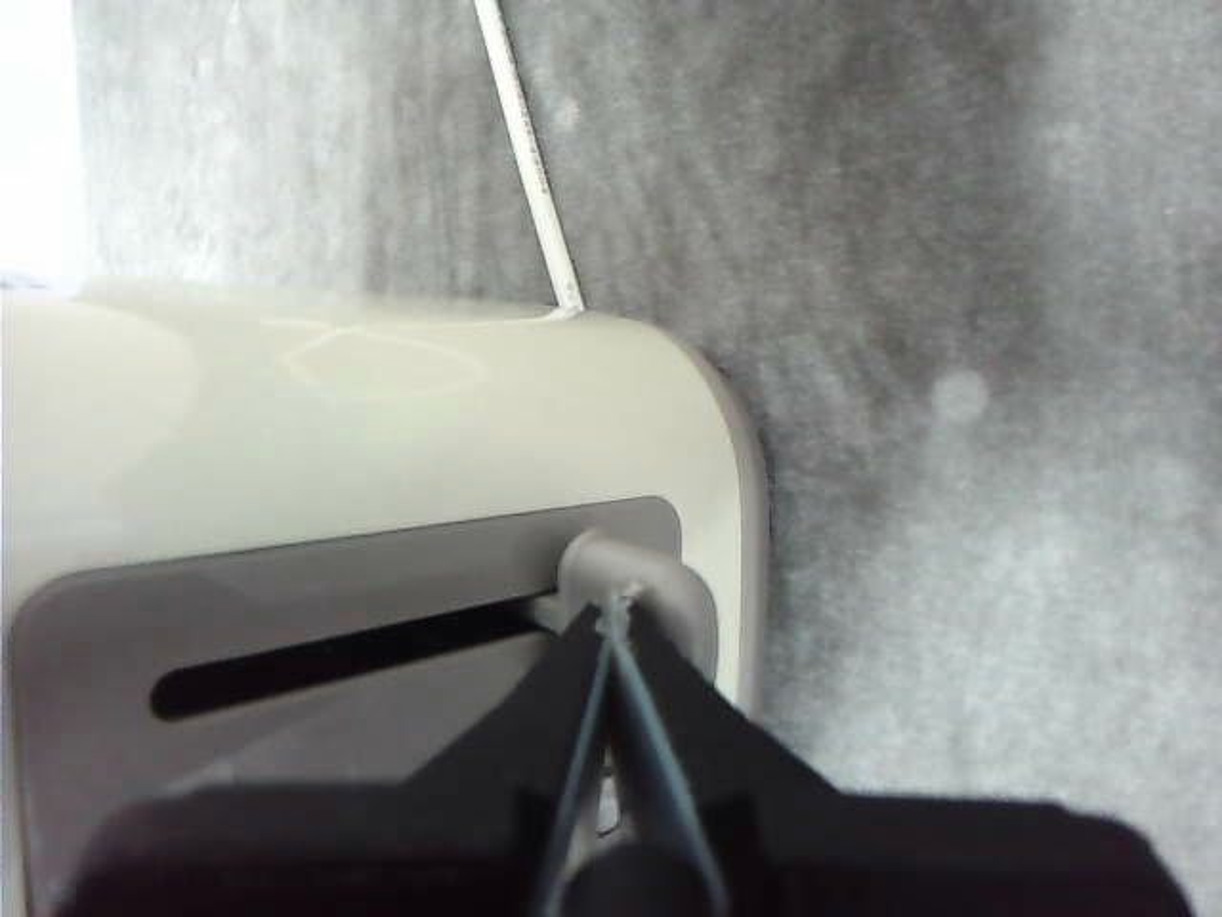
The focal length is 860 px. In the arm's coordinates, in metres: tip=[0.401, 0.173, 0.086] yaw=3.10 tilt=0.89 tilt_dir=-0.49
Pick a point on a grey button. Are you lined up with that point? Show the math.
Grey button: pixel (623, 574)
Spot straight below the gripper: (927, 566)
Gap right in the picture ≈ -0.015 m
Gap up in the picture ≈ 0.003 m
Picture right, in the arm's axes = (cos(yaw), sin(yaw)) = (cos(3.10), sin(3.10)) = (-0.999, 0.042)
Picture up, in the arm's axes = (-sin(yaw), cos(yaw)) = (-0.042, -0.999)
Move = gap right · picture right + gap up · picture up = -0.015 · (-0.999, 0.042) + 0.003 · (-0.042, -0.999) = (0.015, -0.004) m
Goal = tip + move = (0.401, 0.173) + (0.015, -0.004) = (0.416, 0.169) m
Length of the move = √(0.015² + (-0.004)²) = 0.016 m
Lined up (within 0.02 m)? 0.016 < 0.02, so yes
